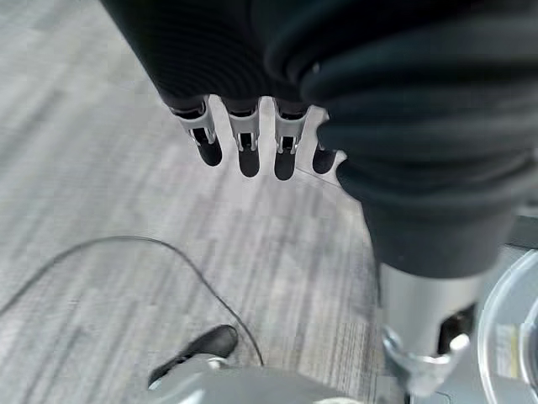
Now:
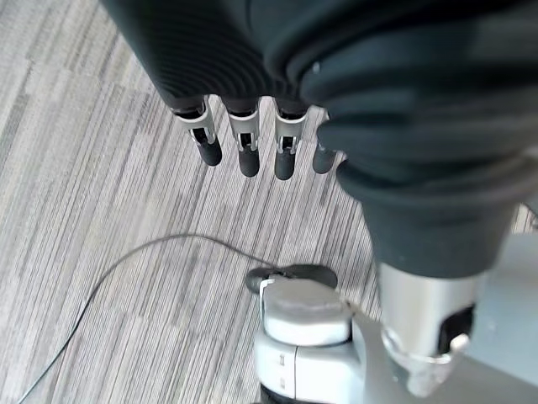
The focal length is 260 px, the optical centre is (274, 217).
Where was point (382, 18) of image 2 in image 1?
on the gripper
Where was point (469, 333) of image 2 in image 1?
on the gripper
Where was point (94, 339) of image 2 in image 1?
[95, 330]
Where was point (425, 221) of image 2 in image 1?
on the gripper
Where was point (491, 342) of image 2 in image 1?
hidden
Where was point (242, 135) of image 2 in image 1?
on the gripper
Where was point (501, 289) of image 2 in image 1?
hidden
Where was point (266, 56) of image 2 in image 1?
on the gripper
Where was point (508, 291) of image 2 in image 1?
hidden
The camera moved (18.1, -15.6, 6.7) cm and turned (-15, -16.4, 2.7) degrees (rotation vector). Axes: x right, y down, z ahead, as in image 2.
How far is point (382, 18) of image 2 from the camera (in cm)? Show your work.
Same point in image 1: it moves with the camera, so can't triangulate
Depth ≈ 4.2 cm
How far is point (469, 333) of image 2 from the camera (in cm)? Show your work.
Same point in image 1: it moves with the camera, so can't triangulate
Depth ≈ 6.7 cm
